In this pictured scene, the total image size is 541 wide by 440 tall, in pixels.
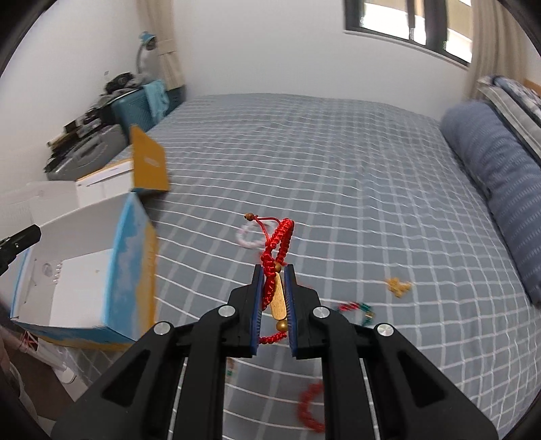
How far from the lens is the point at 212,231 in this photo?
383 millimetres

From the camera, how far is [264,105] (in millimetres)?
896

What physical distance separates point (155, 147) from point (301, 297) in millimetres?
480

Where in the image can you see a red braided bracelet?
(279, 238)

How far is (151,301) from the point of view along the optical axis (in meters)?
0.27

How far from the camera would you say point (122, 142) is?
31.37 inches

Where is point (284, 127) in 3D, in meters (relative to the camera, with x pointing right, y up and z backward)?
(0.030, 0.365, -0.766)

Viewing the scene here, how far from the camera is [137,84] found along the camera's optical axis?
2.532 ft

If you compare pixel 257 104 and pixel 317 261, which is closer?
pixel 317 261

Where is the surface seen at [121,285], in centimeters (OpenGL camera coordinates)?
(-19.4, -8.1, -19.7)

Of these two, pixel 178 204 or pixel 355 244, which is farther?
pixel 178 204

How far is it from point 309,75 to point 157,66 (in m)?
0.96

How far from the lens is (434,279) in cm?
27.6

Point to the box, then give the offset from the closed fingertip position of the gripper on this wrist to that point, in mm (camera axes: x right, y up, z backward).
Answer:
[130,257], offset (-209, -17, -110)

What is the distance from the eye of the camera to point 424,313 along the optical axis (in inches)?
9.41

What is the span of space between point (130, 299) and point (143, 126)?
105.3 cm

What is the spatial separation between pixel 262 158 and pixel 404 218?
1.390 ft

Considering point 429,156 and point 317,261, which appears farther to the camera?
point 429,156

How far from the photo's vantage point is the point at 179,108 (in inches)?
39.99
